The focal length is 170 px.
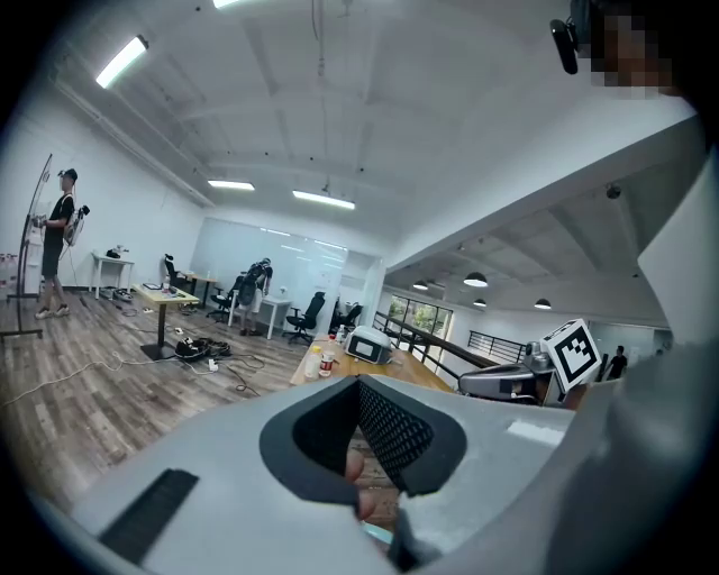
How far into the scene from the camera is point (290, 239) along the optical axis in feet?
13.403

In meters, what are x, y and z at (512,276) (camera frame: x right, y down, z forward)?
(5.447, -0.450, 4.844)

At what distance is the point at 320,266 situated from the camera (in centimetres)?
414.5

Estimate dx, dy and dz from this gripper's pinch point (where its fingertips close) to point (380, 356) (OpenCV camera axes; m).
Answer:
(0.146, 0.444, 1.094)

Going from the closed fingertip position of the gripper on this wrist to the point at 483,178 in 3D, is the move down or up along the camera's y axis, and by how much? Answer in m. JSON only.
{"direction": "up", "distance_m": 1.165}

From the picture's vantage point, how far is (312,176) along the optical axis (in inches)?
133.89

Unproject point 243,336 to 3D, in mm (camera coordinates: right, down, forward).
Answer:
(-2148, 870, 2740)

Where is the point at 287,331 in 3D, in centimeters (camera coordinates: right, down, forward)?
(-169.0, 99.4, 374.4)

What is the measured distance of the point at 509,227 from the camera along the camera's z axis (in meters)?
3.035

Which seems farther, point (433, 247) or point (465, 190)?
point (433, 247)

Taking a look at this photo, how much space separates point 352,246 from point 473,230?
3.072 meters

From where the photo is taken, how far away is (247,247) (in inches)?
154.02

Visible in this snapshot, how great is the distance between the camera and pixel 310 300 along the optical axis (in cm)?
404.5

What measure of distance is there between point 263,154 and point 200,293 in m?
3.773

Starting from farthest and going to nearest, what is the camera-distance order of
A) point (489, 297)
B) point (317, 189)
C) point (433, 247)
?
1. point (489, 297)
2. point (317, 189)
3. point (433, 247)

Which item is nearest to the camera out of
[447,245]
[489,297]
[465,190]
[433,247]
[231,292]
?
[465,190]

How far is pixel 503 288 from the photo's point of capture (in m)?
5.754

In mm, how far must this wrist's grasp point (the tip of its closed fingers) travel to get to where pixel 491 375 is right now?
203

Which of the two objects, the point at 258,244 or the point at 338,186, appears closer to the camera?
the point at 338,186

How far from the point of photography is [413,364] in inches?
54.55

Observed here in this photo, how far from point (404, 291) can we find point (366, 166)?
4691mm

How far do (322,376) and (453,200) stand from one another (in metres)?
2.302

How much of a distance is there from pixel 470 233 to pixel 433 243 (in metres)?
0.616

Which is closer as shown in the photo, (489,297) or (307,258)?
(307,258)

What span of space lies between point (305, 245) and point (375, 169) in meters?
2.425

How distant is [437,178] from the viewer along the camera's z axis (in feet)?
7.773

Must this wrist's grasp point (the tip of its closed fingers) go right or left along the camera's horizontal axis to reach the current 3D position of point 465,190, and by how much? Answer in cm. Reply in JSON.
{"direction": "right", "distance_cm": 119.4}
